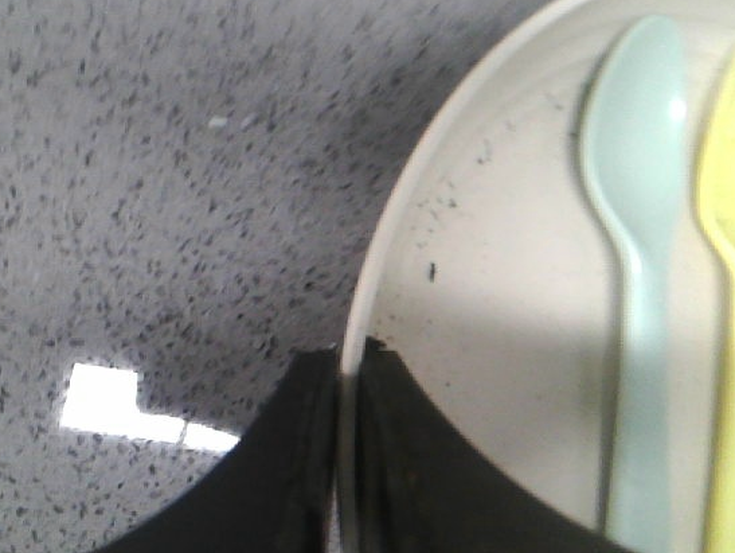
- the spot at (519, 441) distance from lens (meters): 0.164
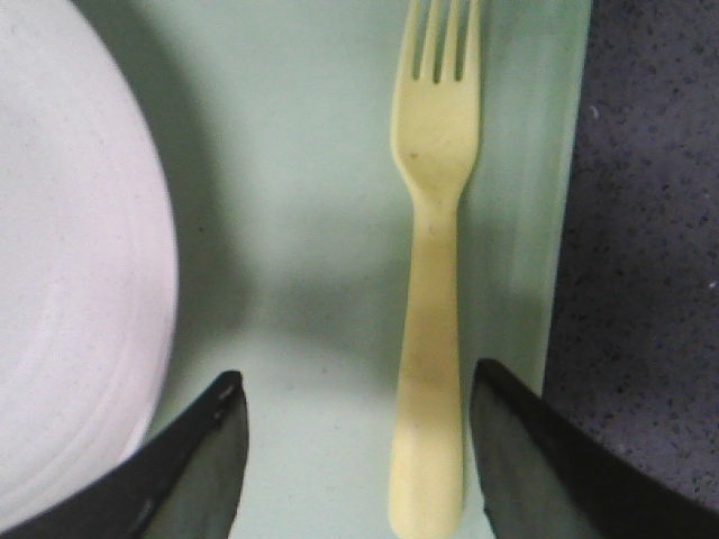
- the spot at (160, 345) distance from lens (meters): 0.138
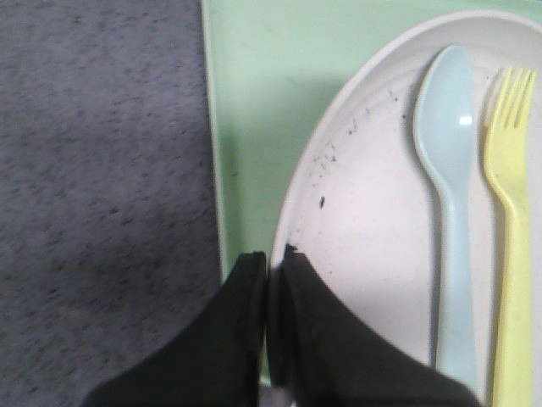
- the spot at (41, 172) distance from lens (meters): 0.218
